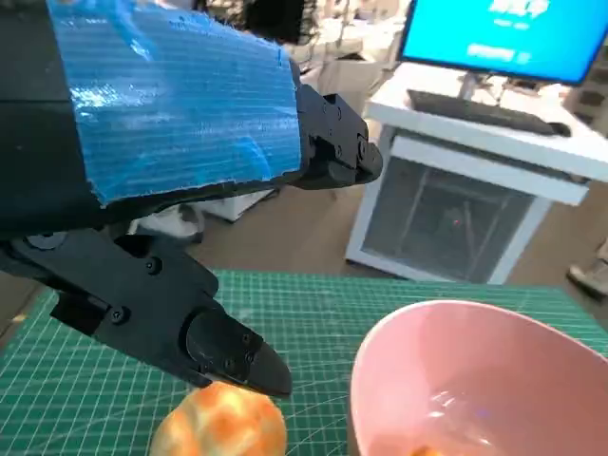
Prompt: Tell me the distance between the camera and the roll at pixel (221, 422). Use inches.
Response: 8.3 inches

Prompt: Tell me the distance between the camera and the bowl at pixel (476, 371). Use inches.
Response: 10.6 inches

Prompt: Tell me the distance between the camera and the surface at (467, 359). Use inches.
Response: 10.5 inches

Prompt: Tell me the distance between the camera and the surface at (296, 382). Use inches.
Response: 11.6 inches

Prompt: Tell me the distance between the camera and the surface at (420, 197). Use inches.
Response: 45.1 inches

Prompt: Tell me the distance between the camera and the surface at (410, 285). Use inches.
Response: 16.9 inches

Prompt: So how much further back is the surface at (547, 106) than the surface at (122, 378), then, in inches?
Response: 37.7 inches

